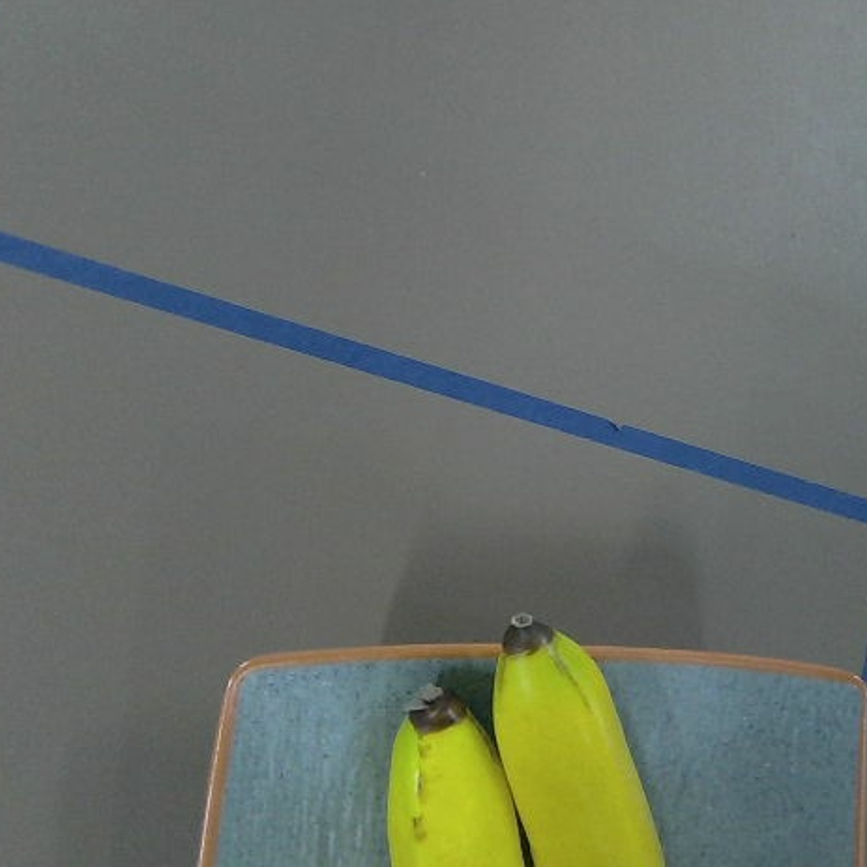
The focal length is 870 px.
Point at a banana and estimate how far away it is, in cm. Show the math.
Location: (558, 731)
Edges: (505, 768), (622, 729)
Apparent size = sqrt((622 - 505)^2 + (768 - 729)^2) = 123 px
Physical size ≈ 3.7 cm
Depth = focal length * physical size / apparent size = 870 * 3.7 / 123 = 26.2 cm
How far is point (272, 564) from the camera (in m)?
0.316
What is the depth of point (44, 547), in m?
0.300
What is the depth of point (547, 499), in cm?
34.0
